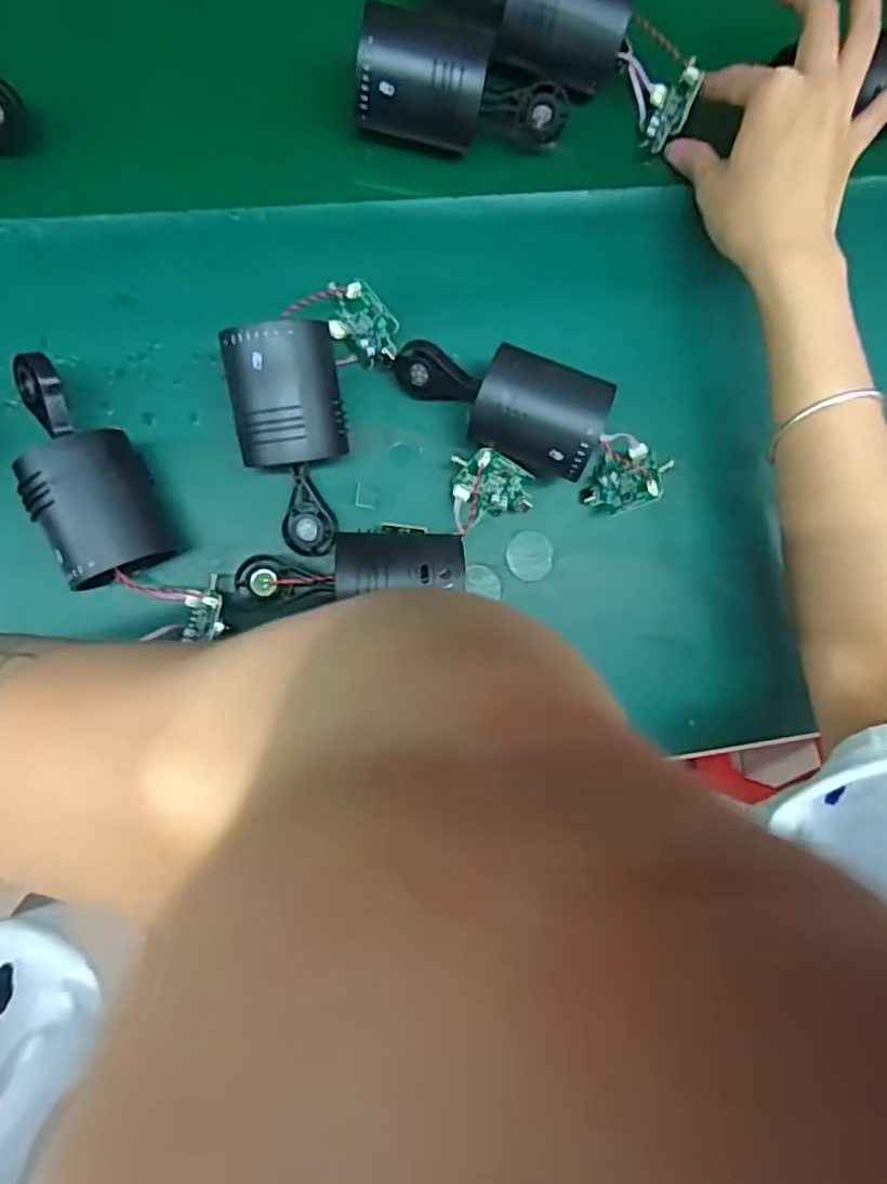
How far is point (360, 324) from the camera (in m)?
0.354
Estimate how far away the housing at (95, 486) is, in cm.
33.1
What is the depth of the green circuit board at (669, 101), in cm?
38.5
